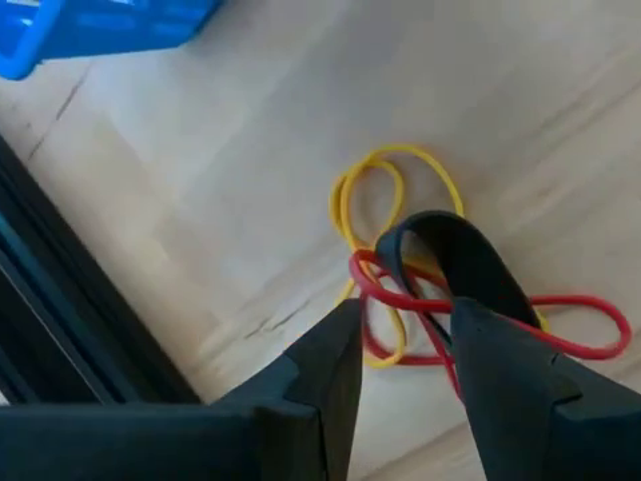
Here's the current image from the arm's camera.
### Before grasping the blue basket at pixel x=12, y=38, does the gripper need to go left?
Yes

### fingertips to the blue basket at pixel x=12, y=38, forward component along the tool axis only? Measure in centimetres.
1.5

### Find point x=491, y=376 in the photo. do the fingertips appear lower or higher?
Higher

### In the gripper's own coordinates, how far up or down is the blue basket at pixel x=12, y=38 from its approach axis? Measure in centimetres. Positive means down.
-6.7

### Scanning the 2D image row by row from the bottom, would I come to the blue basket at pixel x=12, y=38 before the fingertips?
No

